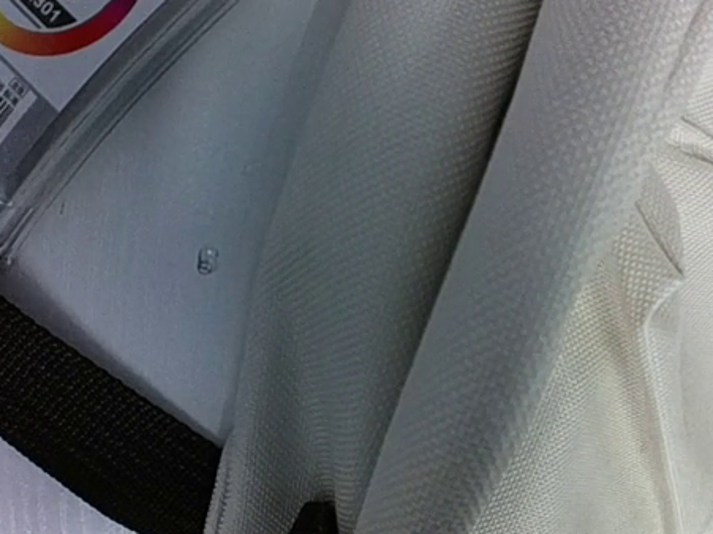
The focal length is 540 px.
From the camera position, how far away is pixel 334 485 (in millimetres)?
83

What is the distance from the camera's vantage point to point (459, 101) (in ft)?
0.23

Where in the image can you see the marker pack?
[51,3]

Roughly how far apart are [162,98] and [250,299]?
0.04 meters

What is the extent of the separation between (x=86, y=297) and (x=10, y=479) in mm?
43

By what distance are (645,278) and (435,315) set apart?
0.230 feet

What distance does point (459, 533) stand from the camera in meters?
0.06

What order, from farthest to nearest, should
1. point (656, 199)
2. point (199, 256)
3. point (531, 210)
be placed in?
point (656, 199) > point (199, 256) > point (531, 210)

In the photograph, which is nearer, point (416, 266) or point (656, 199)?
point (416, 266)

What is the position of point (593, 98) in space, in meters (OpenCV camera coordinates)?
(0.027, -0.019, 0.055)

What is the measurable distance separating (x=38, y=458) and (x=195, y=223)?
55 mm

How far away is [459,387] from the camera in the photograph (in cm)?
6.1

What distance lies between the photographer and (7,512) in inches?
3.39

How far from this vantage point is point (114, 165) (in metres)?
0.08

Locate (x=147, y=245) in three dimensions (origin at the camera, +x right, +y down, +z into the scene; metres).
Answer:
(-0.034, -0.003, 0.083)

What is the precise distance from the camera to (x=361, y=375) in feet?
0.25

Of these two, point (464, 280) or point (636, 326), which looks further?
point (636, 326)

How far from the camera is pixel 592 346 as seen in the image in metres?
0.11

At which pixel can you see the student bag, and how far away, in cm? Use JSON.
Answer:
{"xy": [587, 191], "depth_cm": 5.6}
